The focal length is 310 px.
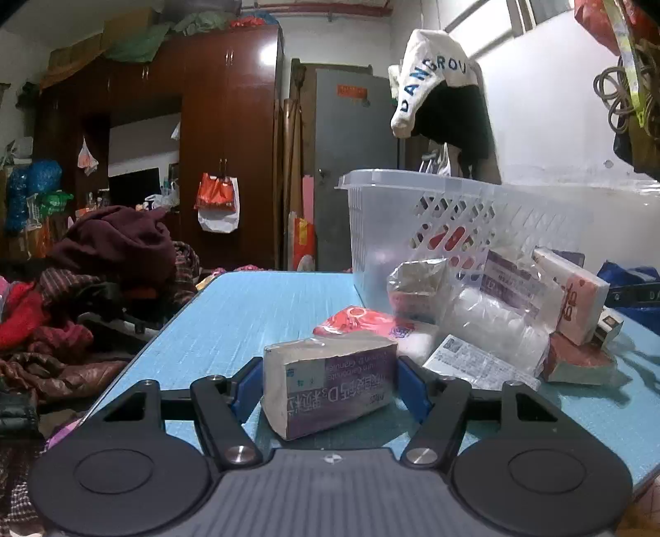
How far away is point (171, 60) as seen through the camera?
178.4cm

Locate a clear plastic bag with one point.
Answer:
(495, 318)

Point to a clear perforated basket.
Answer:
[412,193]

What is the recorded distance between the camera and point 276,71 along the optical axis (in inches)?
78.92

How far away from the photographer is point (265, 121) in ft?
6.831

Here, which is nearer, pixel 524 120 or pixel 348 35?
pixel 524 120

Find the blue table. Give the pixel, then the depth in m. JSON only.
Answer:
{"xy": [247, 313], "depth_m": 0.285}

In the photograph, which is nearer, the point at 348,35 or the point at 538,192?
the point at 538,192

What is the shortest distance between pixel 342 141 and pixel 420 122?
151.0cm

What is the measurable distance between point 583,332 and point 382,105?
9.319 ft

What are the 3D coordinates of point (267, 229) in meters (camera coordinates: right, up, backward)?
(-0.488, 0.497, -2.343)

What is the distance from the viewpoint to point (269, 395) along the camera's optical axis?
0.131m

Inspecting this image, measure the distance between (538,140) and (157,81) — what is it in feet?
8.990

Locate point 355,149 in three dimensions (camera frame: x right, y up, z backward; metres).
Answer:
(0.221, 1.276, -2.514)

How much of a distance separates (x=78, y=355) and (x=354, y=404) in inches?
30.49

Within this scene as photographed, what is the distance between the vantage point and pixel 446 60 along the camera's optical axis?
1.078 m

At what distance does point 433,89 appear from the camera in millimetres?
1043

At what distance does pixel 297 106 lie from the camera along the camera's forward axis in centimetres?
245.7

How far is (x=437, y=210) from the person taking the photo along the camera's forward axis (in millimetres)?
231

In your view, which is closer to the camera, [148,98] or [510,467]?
[510,467]

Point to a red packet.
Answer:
(359, 322)
